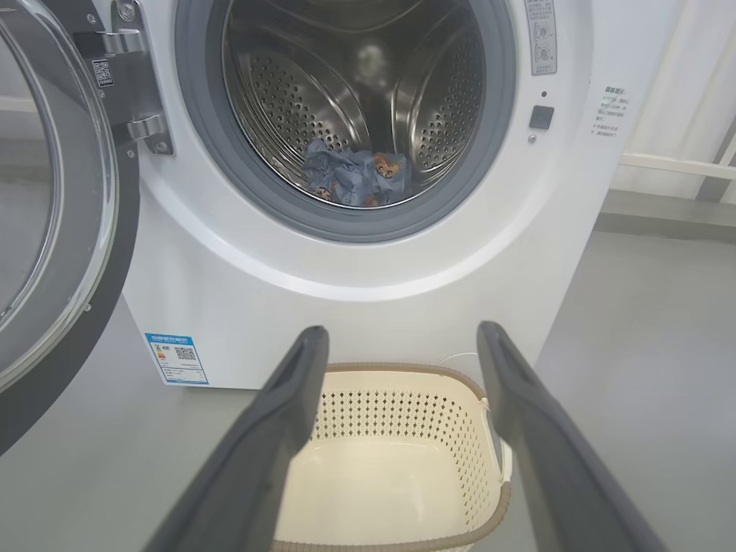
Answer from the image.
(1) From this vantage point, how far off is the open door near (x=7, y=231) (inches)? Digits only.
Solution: 10.6
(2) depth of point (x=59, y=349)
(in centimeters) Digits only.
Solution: 33.1
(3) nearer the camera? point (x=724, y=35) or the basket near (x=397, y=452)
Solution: basket near (x=397, y=452)
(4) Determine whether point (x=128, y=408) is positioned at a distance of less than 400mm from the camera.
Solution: no
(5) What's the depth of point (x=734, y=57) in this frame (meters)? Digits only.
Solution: 0.962
